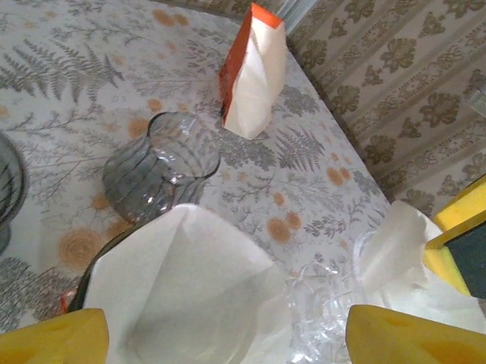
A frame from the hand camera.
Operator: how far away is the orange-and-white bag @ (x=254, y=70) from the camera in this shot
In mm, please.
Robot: approx. 461 mm
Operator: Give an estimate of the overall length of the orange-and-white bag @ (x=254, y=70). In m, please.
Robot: approx. 0.178 m
